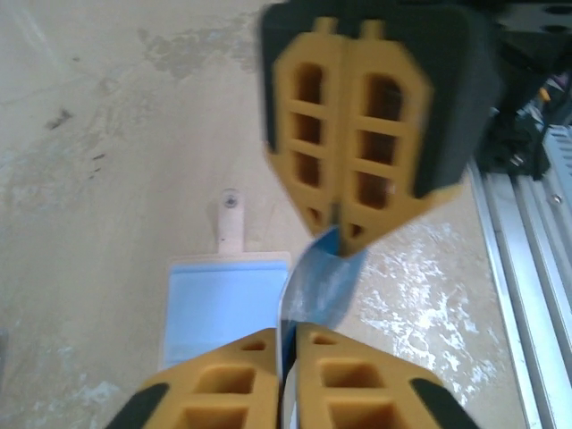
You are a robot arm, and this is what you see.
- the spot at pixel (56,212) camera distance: 12.4 inches
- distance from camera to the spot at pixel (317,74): 3.5 inches
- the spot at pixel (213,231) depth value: 12.3 inches
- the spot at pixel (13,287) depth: 11.1 inches
